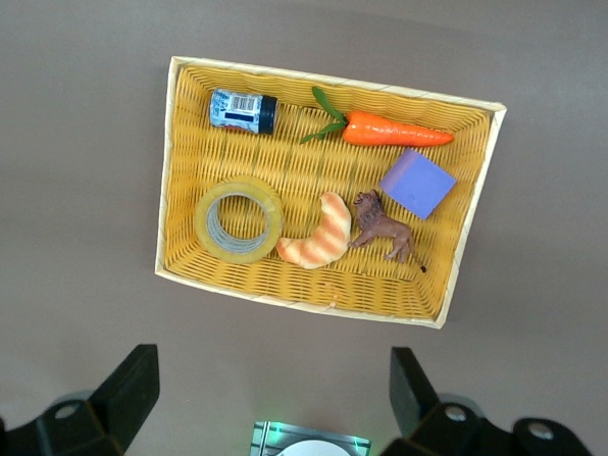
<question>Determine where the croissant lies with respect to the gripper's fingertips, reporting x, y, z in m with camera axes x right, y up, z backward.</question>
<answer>[0.022, 0.007, -0.364]</answer>
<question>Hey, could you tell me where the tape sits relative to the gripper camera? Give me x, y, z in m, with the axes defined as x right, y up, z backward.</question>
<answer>[-0.089, -0.051, -0.523]</answer>
